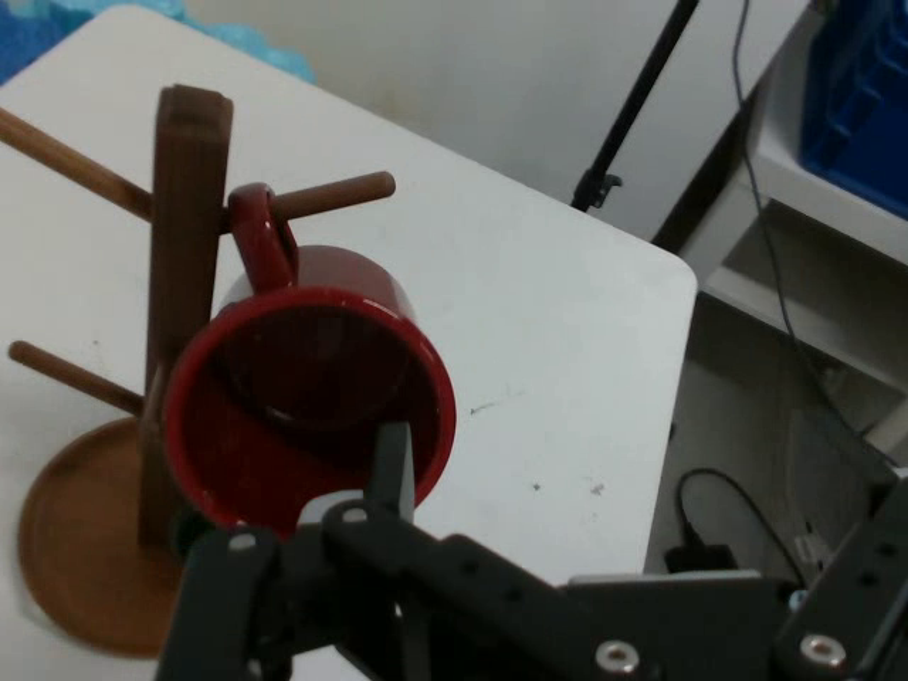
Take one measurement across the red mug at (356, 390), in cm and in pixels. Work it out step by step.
True size ≈ 9.0 cm
Endpoints: (194, 338), (455, 422)
Size in pixels = √((455 − 194)² + (422 − 338)²) = 274 px
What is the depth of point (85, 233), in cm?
59.6
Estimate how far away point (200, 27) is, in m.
0.888
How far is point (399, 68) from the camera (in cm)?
120.3
